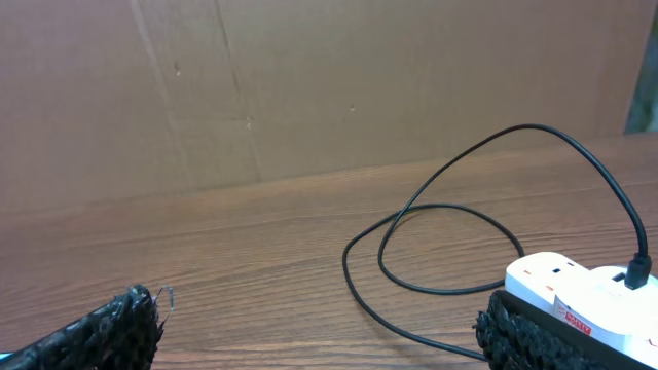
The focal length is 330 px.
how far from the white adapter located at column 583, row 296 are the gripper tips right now about 24.5 centimetres
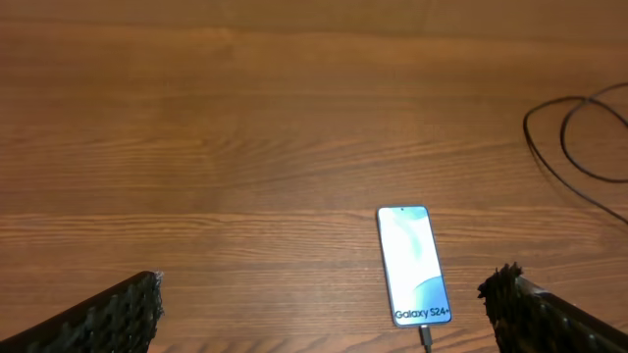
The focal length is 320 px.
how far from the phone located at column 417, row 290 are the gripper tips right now about 36.8 centimetres
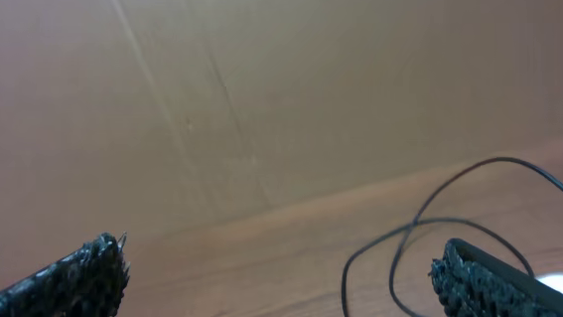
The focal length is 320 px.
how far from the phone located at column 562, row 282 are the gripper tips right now about 36.6 centimetres
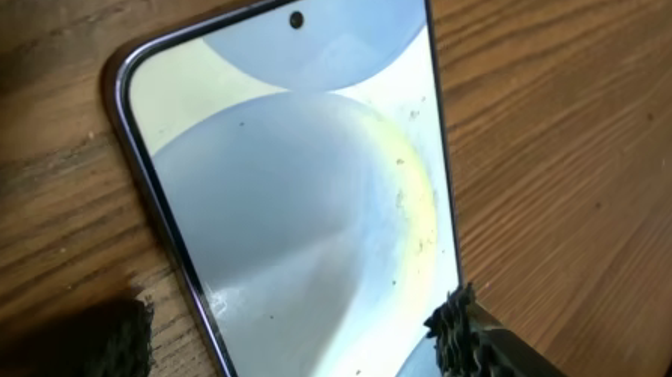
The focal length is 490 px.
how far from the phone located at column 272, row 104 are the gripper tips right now about 4.3 centimetres
